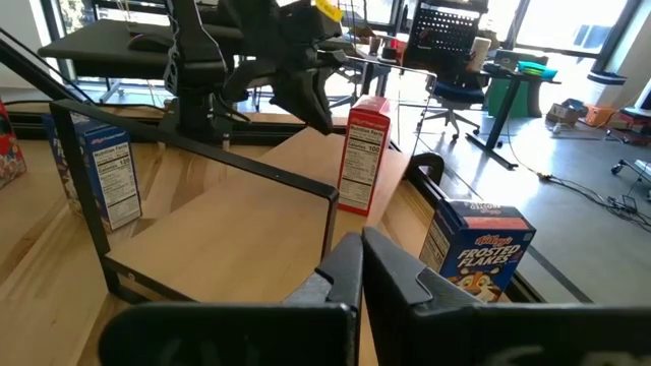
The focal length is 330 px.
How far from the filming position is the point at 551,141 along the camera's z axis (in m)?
3.644

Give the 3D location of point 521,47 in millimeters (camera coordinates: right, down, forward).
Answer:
(2303, -1652, 3980)

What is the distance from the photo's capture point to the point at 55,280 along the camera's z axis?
30.7 centimetres

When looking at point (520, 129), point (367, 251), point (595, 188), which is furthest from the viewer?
point (520, 129)

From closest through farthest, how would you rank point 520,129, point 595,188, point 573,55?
point 595,188 < point 520,129 < point 573,55

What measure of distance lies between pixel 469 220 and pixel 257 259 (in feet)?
0.615

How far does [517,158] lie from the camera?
3.116 meters

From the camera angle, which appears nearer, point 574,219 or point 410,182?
point 410,182

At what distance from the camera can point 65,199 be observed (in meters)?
0.408

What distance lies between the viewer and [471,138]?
3363mm

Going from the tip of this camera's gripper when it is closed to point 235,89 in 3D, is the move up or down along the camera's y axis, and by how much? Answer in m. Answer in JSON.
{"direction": "up", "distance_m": 0.115}

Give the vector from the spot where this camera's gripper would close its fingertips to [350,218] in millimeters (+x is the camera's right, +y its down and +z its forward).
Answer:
(11, 21, 269)

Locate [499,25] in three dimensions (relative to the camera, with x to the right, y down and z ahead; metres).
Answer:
(1.897, -1.775, 3.695)

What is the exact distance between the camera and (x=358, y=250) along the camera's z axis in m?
0.085

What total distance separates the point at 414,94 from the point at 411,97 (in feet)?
0.148

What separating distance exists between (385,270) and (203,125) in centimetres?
57.2

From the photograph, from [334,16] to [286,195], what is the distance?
0.210 meters

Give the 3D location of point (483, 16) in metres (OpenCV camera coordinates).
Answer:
(1.003, -1.098, 2.162)

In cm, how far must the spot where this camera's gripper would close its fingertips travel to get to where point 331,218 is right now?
5.9

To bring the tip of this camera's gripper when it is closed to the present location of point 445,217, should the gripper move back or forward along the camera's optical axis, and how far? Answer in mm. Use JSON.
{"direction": "forward", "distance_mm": 172}

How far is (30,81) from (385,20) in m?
3.340

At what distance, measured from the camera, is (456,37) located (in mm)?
2186

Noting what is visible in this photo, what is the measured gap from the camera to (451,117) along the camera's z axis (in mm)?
3471

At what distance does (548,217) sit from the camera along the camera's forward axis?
225.1 cm

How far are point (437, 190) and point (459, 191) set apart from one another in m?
2.025

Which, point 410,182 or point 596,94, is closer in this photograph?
point 410,182

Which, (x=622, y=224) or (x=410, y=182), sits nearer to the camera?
(x=410, y=182)
